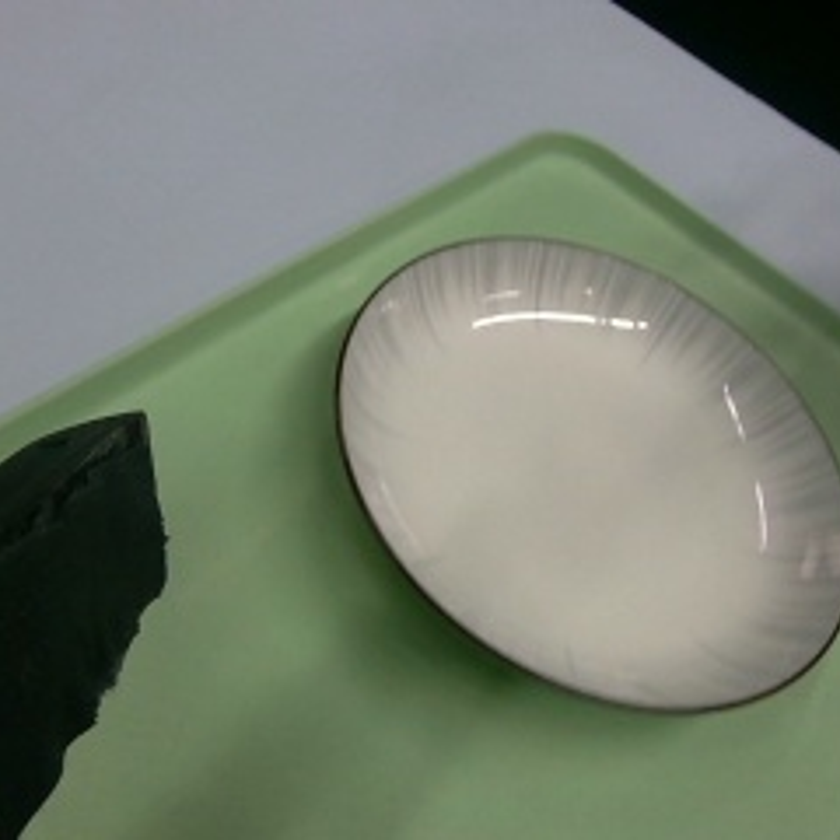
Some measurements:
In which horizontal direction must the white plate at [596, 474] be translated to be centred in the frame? left
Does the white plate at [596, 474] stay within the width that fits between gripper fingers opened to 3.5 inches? no
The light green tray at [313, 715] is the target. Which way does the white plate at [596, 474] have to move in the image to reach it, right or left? left
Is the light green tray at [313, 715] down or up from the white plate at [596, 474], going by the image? down
